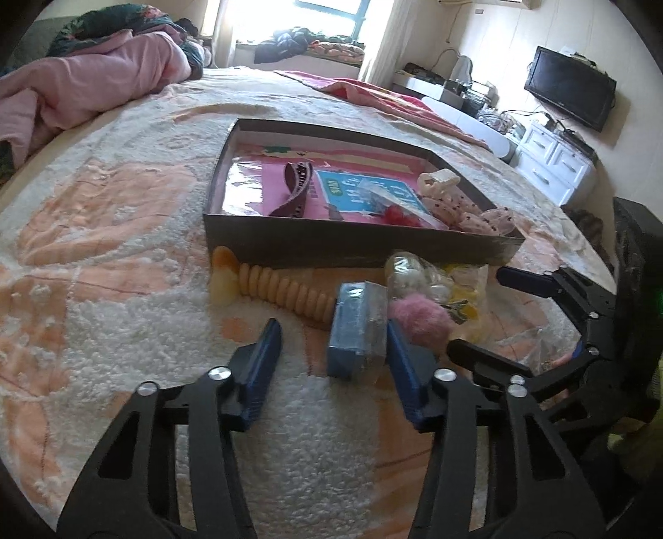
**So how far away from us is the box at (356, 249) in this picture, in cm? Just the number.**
16.3

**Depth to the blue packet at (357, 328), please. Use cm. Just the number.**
10.6

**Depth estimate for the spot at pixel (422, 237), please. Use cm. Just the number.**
16.9

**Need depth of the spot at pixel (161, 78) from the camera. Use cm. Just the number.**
49.0

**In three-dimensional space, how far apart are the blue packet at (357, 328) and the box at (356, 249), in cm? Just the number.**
6.8

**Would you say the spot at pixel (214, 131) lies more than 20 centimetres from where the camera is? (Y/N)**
Y.

